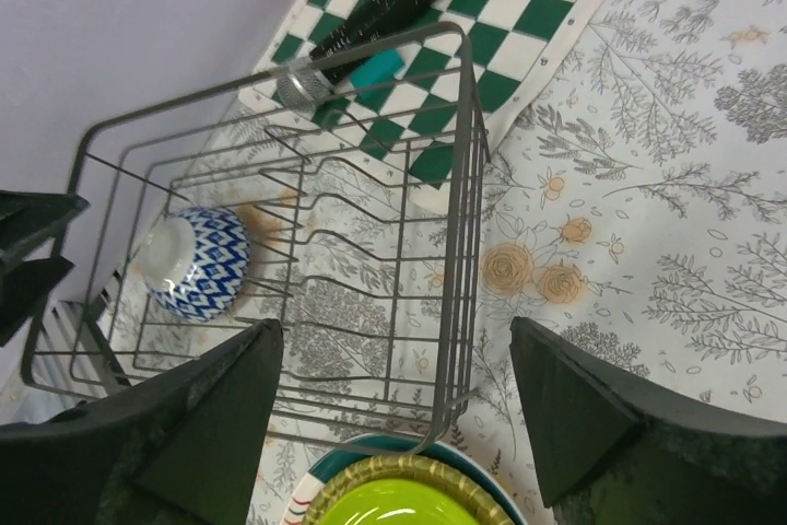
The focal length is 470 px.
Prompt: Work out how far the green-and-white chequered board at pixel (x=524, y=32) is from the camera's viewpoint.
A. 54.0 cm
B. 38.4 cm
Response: B.

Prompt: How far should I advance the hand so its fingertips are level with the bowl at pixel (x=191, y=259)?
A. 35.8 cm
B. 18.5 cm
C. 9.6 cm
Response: B.

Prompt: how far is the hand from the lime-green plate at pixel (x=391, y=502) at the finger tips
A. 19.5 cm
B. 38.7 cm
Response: A.

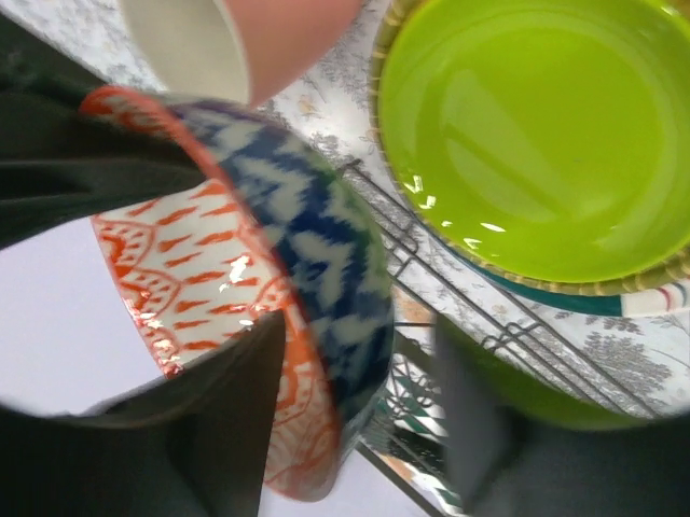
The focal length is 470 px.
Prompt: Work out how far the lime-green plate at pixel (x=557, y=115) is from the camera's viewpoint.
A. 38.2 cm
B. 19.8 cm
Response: B.

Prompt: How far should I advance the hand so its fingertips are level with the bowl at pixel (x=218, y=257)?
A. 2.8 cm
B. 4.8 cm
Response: A.

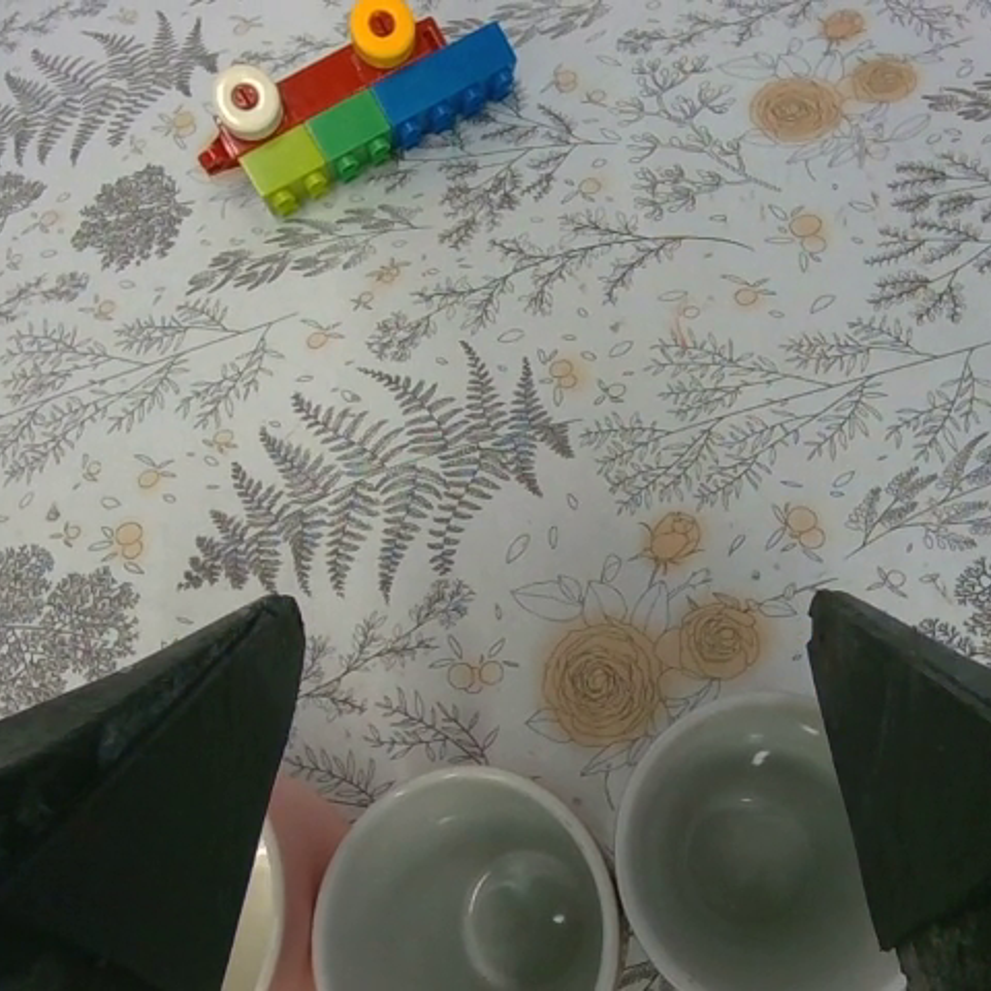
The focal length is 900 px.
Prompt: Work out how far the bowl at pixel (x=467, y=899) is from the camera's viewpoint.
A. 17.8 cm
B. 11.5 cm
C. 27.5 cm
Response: C.

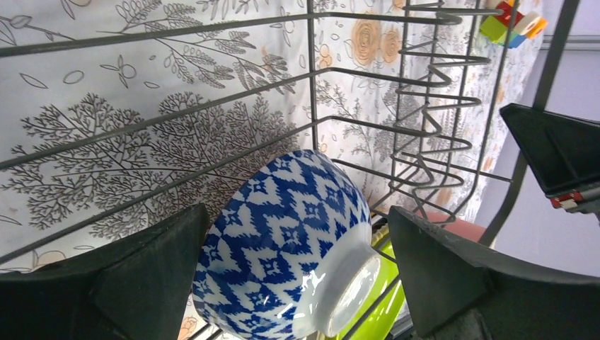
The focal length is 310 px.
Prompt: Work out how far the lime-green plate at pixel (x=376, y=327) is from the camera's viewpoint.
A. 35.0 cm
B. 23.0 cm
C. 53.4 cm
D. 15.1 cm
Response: A.

